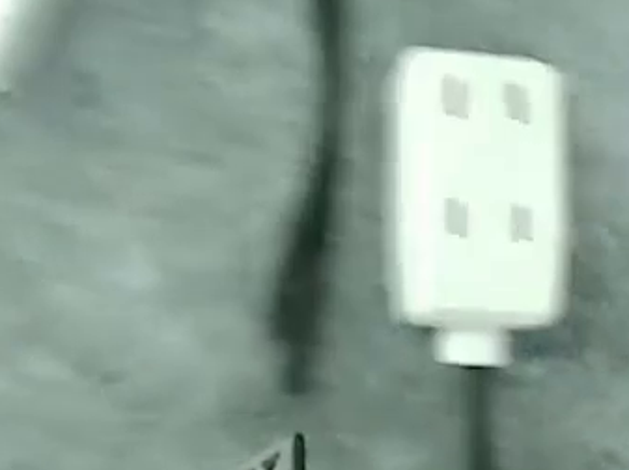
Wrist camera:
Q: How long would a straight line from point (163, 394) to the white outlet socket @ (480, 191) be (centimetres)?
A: 5.8
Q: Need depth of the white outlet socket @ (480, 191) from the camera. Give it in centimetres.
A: 12.4
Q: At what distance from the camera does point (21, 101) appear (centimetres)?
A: 13.7
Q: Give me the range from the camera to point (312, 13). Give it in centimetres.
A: 14.1
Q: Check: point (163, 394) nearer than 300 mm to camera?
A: yes
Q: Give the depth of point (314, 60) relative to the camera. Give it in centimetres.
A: 14.0
